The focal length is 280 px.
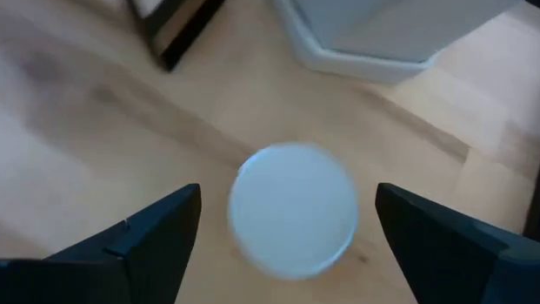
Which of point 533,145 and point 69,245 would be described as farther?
point 533,145

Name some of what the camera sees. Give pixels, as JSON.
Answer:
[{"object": "white cap", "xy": [294, 221]}]

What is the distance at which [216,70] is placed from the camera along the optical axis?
0.181 metres

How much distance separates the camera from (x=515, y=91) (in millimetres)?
205

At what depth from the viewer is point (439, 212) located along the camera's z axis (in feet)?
0.261

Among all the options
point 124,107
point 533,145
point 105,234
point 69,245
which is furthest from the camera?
point 533,145

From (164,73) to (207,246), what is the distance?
0.110 meters

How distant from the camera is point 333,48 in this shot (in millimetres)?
165

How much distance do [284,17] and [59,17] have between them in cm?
14.9

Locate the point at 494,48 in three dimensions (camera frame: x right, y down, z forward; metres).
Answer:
(0.171, -0.079, 0.213)

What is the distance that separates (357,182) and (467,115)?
0.096 meters

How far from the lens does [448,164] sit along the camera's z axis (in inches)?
7.18

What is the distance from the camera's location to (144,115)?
0.173 metres

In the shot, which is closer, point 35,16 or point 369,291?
point 369,291

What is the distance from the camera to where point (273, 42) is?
7.62 inches

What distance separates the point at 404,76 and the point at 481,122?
6.7 cm

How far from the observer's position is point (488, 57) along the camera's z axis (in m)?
0.210

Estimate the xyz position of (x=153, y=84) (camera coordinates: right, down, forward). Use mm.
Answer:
(-74, -42, 178)
